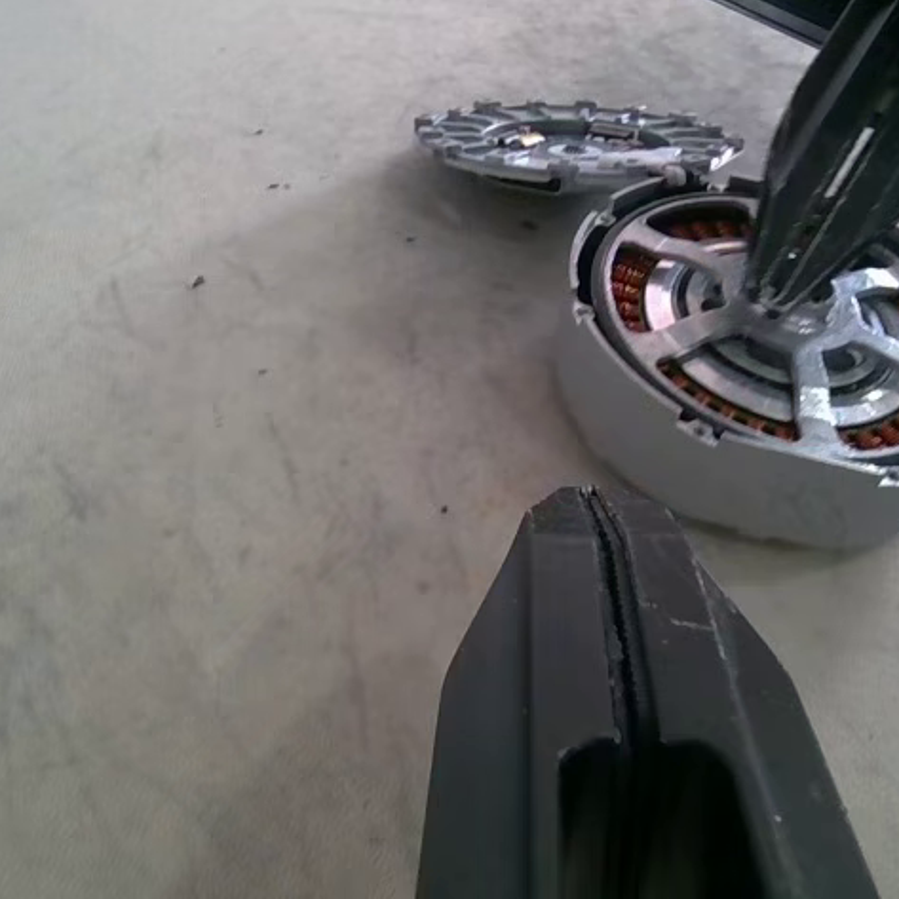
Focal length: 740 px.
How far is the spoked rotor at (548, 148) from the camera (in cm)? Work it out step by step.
True size ~ 8.7 cm
Edge pixels: (426, 148), (742, 148)
Size in pixels = 742 - 426 = 316 px
Depth = focal length * true size / size in pixels = 740 * 8.7 / 316 = 20.4 cm
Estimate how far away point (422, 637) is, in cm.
11.5
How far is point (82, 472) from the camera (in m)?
0.129
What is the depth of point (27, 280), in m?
0.159
